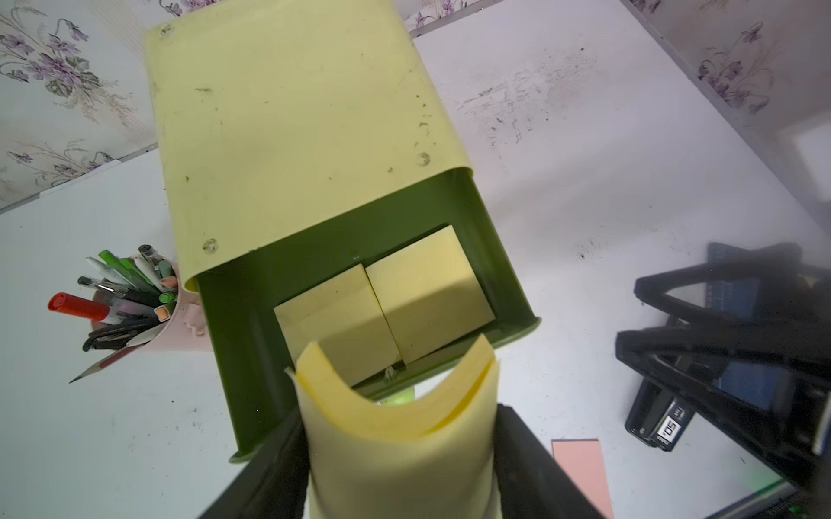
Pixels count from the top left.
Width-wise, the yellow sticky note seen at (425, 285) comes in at 0.075 metres.
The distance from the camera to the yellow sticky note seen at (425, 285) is 0.225 metres.
